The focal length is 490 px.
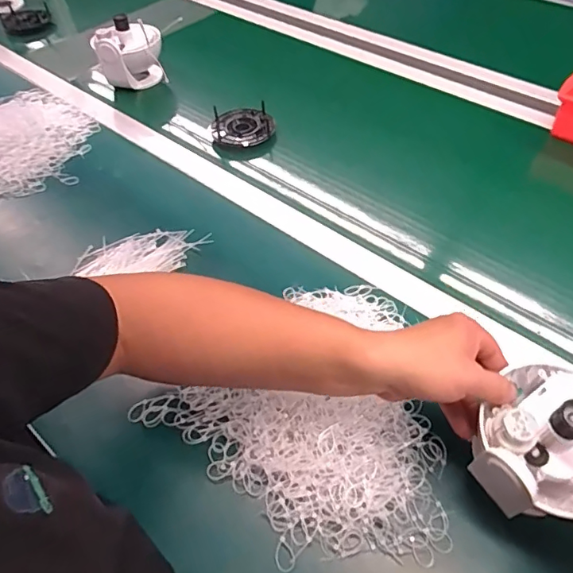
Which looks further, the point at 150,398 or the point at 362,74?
the point at 362,74

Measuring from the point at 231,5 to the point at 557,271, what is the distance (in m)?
0.929

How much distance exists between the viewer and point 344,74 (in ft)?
3.182

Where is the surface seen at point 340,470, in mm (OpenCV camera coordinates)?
(47, 155, 429)

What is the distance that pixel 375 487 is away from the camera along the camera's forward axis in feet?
1.389

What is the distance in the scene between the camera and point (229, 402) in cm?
48.5

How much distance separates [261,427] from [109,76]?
0.691 meters

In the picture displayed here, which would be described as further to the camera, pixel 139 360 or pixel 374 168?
pixel 374 168

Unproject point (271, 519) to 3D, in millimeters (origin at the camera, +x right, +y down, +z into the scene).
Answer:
(-11, 193, 430)

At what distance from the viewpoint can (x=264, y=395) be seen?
1.566ft

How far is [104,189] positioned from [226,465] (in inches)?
17.47

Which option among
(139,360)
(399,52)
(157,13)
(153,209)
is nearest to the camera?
(139,360)

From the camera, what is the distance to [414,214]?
39.76 inches

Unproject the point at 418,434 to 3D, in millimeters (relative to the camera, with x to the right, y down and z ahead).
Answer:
(121, 134, 455)

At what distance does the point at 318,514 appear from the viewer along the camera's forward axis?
42.2 cm

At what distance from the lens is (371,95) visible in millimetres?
965

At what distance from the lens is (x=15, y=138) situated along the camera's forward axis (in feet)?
2.499

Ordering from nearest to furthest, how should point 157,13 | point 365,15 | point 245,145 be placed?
point 245,145 < point 157,13 < point 365,15

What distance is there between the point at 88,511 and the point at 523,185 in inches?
32.71

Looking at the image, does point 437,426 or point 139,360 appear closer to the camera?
point 139,360

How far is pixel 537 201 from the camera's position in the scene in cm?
85.5

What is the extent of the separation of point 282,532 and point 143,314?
0.212 metres

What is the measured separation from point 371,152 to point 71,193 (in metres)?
0.588
